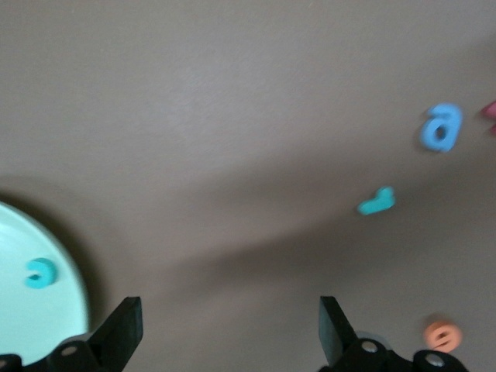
Input: How far should the fingers shift up or down, in the wrist frame, to be in line with the green plate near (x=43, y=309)? No need to be exact.
Output: 0.05 metres down
Input: side-to-side offset of the green plate from fingertips
No need to be exact.
Output: 0.17 metres to the left
Input: Is the gripper going to be short of the green plate even after moving 0.035 metres in the direction it points? Reply YES or NO.
Output: YES
